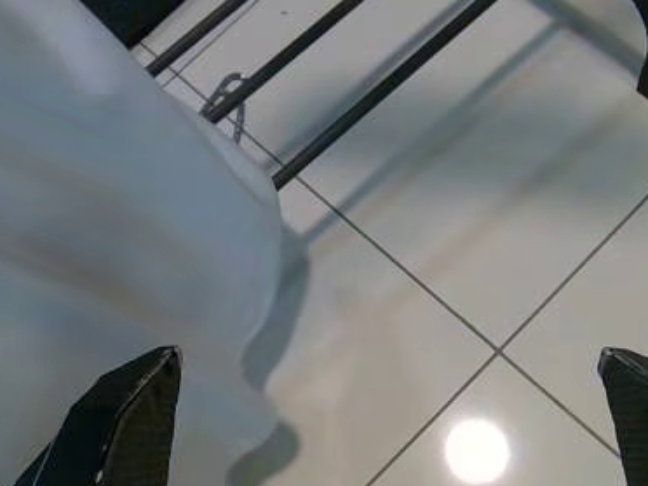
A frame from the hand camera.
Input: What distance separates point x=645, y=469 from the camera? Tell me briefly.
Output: Depth: 9.4cm.
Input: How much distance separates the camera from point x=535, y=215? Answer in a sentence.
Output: It's about 70.2cm away.
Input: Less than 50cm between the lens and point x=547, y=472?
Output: Nope.
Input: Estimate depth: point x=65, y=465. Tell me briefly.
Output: Somewhere near 7.8cm.
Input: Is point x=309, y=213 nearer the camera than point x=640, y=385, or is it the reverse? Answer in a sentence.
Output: Point x=640, y=385 sits closer.
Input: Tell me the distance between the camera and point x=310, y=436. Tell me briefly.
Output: About 66.0cm from the camera.
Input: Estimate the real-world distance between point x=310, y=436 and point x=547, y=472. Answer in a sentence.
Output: My estimate is 21.7cm.
